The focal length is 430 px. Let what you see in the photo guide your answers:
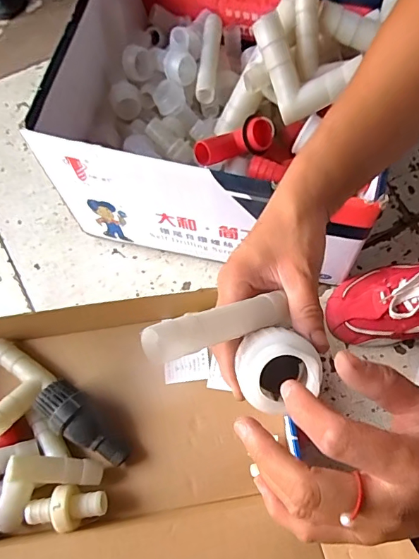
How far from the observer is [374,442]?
17.5cm

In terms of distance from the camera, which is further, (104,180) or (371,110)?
(104,180)

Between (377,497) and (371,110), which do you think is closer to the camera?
(377,497)

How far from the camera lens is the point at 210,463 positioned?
0.459m

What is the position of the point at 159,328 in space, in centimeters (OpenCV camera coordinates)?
(-2.6, 2.8, 23.1)

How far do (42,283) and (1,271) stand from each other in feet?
0.190

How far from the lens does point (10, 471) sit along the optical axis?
42.0 cm

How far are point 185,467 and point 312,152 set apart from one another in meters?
0.346

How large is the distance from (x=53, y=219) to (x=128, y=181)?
0.206 meters

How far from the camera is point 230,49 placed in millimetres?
623

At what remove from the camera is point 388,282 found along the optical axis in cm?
50.4

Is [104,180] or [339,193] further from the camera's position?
[104,180]

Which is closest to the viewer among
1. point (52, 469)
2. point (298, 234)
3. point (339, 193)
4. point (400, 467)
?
point (400, 467)

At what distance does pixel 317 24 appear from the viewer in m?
0.492

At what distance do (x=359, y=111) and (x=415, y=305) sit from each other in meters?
0.245

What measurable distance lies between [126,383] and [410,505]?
15.42 inches

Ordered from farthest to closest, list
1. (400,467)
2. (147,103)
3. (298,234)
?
(147,103), (298,234), (400,467)

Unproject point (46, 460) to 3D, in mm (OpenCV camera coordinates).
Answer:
(-171, 193, 439)

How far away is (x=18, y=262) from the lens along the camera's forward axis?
2.017 ft

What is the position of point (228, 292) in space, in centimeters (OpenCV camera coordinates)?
(1.4, 1.2, 29.1)

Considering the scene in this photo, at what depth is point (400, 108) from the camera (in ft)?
1.066

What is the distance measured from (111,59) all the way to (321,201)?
0.377 m

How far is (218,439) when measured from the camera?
1.537ft
